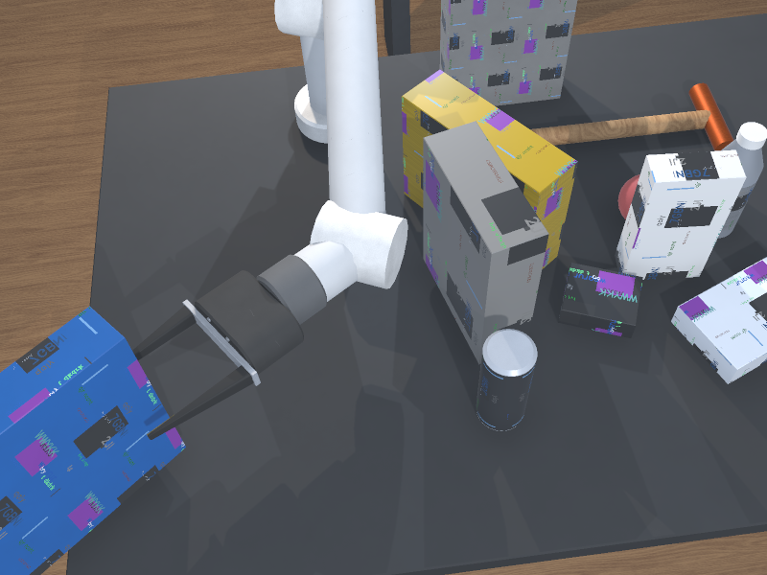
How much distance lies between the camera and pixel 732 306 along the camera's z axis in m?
0.956

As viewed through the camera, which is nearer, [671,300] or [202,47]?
[671,300]

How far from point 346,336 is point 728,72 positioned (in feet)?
2.256

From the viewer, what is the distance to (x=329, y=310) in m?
1.015

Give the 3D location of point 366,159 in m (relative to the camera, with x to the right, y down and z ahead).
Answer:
(-0.018, -0.139, 0.917)

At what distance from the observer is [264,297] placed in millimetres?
855

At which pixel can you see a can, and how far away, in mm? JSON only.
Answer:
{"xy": [505, 379], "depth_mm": 817}

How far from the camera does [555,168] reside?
899mm

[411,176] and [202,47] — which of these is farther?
[202,47]

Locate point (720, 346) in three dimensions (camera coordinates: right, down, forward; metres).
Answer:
(0.369, 0.065, 0.928)

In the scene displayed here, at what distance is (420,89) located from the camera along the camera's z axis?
38.32 inches

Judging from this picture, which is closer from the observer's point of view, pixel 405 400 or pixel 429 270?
pixel 405 400

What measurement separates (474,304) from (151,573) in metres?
0.429

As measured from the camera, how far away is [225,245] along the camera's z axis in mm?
1076

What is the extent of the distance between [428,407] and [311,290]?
0.195 metres

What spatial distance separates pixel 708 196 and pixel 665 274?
5.63 inches

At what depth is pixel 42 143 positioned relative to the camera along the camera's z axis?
7.852ft

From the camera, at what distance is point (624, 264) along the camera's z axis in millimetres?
1001
